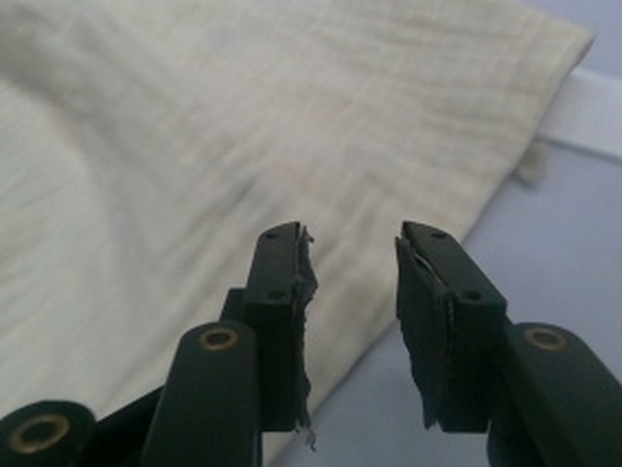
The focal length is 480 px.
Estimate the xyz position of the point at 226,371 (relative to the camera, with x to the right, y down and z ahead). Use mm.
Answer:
(-11, 19, 64)

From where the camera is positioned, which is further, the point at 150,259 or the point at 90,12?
the point at 90,12

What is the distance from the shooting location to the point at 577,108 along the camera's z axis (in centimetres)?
16.4

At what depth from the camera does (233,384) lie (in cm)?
6.1

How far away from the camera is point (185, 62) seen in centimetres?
19.5

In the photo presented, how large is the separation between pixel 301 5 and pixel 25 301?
156mm

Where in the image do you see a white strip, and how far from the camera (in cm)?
(612, 121), 16.0 cm

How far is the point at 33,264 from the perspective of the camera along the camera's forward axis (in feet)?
0.513

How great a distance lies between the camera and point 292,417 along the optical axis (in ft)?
0.257

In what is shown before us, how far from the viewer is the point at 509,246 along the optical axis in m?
0.142

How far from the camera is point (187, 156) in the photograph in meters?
0.171

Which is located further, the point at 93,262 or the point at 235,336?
the point at 93,262

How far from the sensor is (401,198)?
154mm

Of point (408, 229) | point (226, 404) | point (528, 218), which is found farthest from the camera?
point (528, 218)

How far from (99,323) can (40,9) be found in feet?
0.550

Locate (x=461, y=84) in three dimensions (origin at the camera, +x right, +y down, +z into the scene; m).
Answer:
(0.055, -0.054, 0.173)

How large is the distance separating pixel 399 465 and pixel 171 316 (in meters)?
0.076

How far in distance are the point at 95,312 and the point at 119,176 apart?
0.051m
